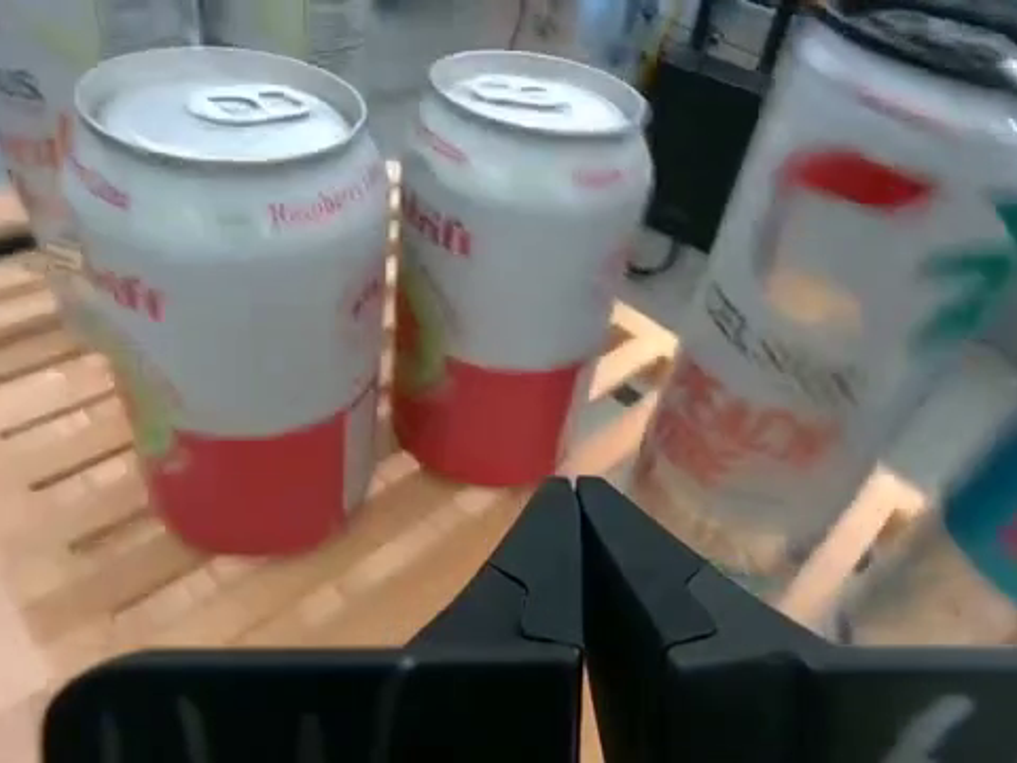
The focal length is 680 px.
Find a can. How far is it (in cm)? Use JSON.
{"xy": [528, 168], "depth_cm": 15.7}
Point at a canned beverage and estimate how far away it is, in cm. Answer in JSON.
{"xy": [227, 187], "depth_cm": 12.4}
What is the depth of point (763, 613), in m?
0.063
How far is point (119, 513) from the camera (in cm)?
20.6
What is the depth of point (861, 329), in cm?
12.9
